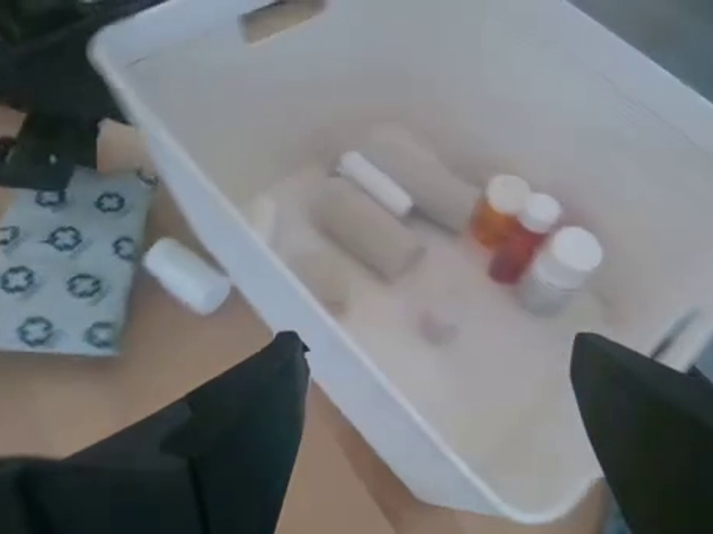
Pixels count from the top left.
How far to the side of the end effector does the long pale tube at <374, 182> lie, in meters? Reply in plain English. Relative to the jaws, the side-to-side position of the long pale tube at <374, 182> is 0.025 m left.
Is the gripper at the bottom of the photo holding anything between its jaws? No, its dark jaws are open with nothing held between them.
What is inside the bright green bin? The bin is white, not green; it holds small bottles and rolls.
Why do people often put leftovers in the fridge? The cold slows down germs, so the food stays safe to eat for longer.
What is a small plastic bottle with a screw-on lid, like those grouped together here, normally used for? Storing small items or substances, such as pills
